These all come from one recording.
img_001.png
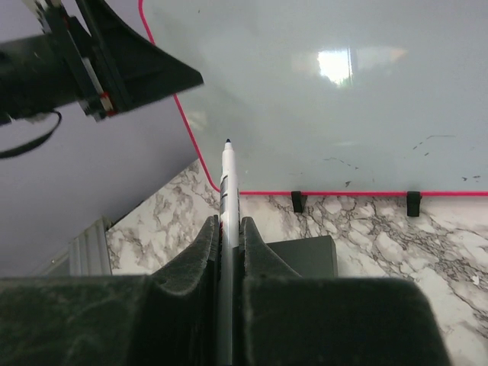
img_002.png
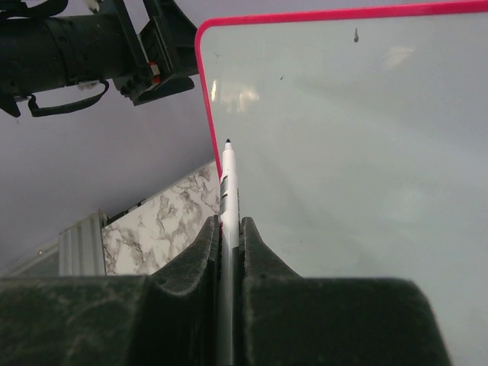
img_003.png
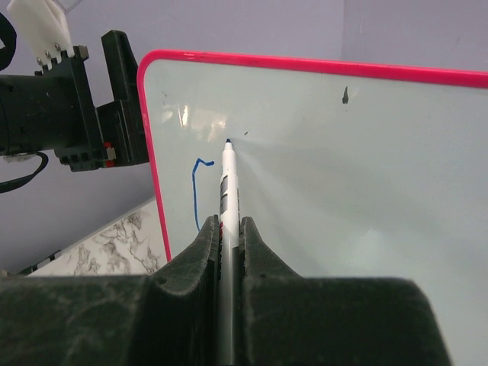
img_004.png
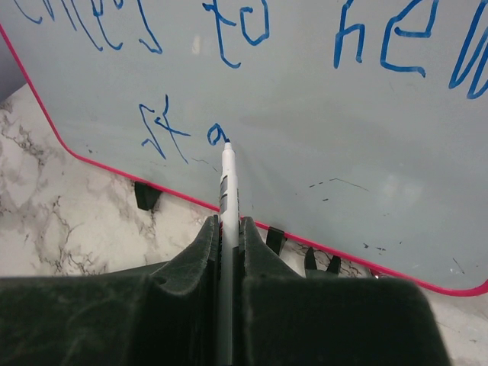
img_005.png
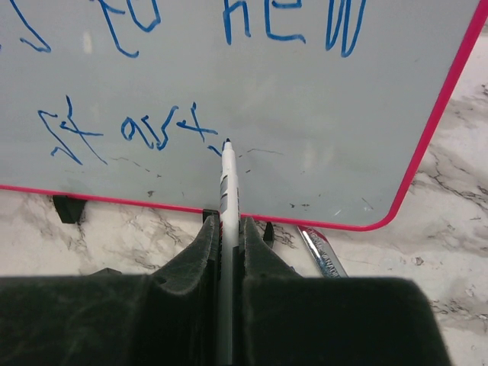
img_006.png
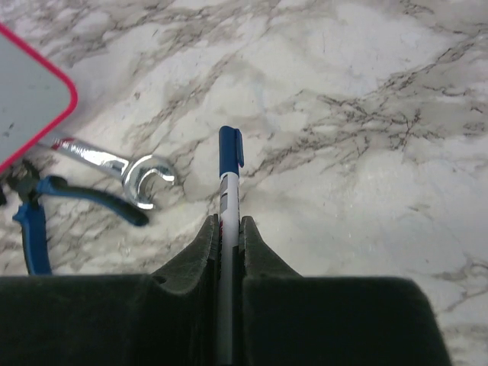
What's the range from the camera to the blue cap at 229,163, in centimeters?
16.5 centimeters
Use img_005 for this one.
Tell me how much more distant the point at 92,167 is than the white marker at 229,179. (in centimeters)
9.1 centimeters
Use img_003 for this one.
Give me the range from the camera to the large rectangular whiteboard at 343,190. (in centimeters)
17.0 centimeters
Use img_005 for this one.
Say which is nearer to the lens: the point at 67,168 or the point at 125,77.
The point at 125,77
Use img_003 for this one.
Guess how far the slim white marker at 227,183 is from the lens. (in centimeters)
15.9 centimeters
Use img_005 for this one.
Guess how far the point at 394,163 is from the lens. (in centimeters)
18.9 centimeters
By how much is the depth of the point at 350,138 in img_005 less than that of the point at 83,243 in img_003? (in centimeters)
29.7 centimeters
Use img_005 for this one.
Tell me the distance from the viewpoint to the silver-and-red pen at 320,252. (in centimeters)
25.2 centimeters
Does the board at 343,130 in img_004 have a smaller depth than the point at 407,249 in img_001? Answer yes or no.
Yes
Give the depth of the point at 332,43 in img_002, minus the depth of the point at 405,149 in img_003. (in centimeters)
4.9 centimeters
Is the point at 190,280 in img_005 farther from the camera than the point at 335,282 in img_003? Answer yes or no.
Yes
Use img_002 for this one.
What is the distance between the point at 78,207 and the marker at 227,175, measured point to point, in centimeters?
53.5 centimeters
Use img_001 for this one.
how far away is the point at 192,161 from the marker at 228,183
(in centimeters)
52.2 centimeters
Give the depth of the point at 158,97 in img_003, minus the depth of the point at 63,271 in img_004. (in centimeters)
-10.0 centimeters
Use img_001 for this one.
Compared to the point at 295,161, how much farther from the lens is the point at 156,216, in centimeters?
17.6 centimeters
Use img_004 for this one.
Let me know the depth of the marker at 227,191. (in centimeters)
15.3 centimeters
